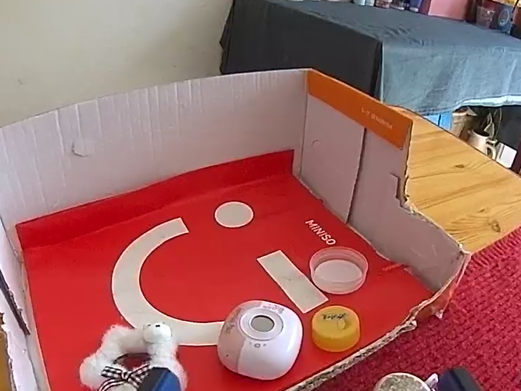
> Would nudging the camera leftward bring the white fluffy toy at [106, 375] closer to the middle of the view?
Yes.
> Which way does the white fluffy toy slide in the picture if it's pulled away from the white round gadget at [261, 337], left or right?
Left.
